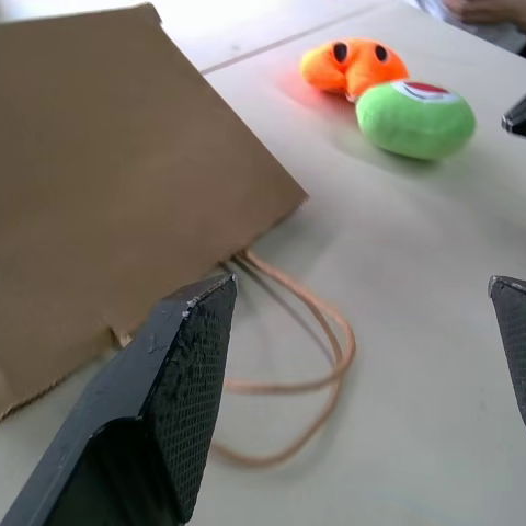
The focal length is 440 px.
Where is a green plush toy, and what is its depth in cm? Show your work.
Pixel: (411, 119)
Edge pixels: (356, 105), (472, 134)
Apparent size = sqrt((472 - 356)^2 + (134 - 105)^2) = 120 px
Physical size: about 9.1 cm
Distance from the camera = focal length * physical size / apparent size = 440 * 9.1 / 120 = 33.4 cm
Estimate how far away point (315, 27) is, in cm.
47.2
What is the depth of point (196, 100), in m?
0.259
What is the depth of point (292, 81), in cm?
38.0
